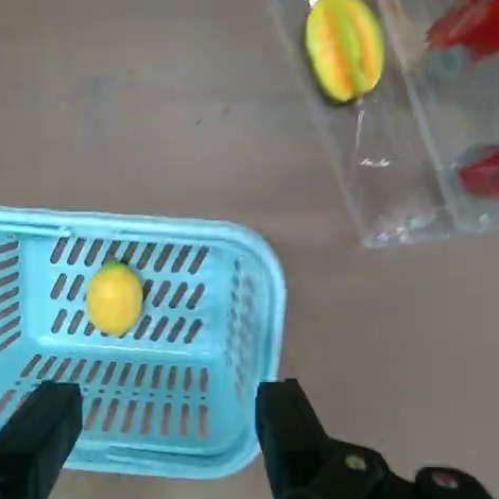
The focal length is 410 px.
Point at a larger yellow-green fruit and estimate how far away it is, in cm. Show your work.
Position in the image: (344, 34)
Opposite edges: (307, 50), (383, 50)
Apparent size = 383 − 307 = 76 px
True size ≈ 7.7 cm
Depth = focal length × true size ÷ apparent size = 410 × 7.7 ÷ 76 = 41.5 cm
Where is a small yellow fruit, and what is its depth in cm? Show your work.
Position in the image: (115, 289)
Opposite edges: (103, 332), (125, 265)
Apparent size = √((125 − 103)² + (332 − 265)²) = 71 px
True size ≈ 8.2 cm
Depth = focal length × true size ÷ apparent size = 410 × 8.2 ÷ 71 = 47.4 cm
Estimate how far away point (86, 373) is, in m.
0.492
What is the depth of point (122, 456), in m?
0.375
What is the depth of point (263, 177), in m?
0.489
